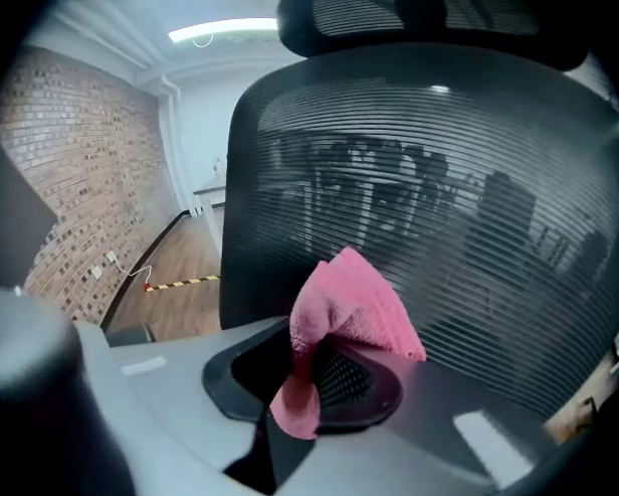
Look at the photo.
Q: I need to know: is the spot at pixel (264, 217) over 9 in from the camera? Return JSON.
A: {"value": false}
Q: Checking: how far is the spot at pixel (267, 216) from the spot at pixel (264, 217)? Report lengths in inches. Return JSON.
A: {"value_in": 0.2}
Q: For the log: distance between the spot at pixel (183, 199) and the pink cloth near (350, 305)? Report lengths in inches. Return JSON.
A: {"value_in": 130.5}
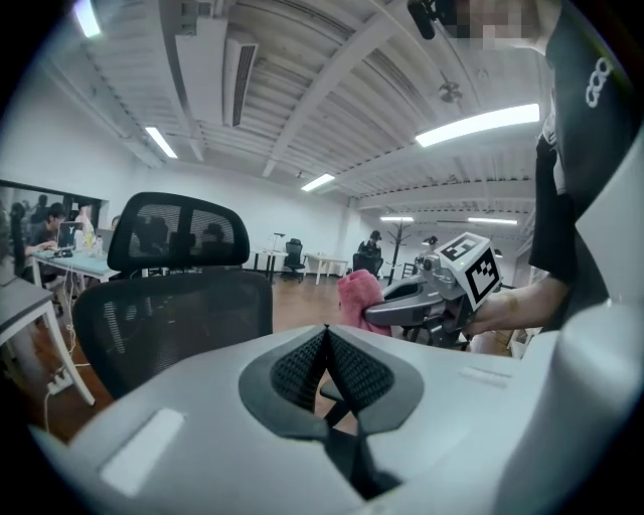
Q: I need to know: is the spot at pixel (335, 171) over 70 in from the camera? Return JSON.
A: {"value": true}
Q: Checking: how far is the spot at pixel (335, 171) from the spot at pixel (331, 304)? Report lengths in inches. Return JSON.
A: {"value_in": 114.3}
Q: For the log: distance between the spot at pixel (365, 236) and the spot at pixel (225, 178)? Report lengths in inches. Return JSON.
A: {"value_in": 165.3}
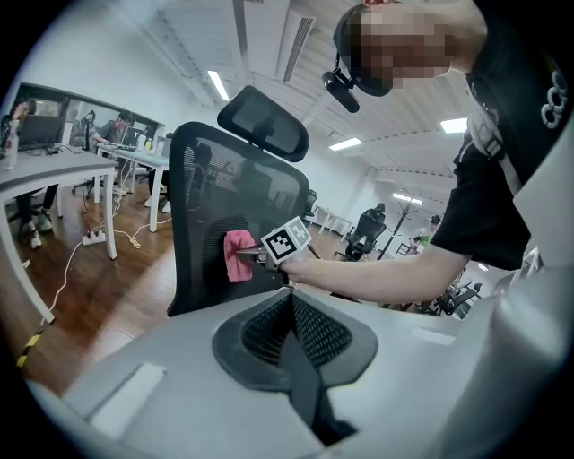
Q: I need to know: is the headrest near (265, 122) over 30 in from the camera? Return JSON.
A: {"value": false}
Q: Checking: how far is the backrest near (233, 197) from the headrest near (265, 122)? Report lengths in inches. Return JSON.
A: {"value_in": 9.7}
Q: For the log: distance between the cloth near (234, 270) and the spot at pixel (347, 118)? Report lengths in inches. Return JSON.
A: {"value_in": 136.0}
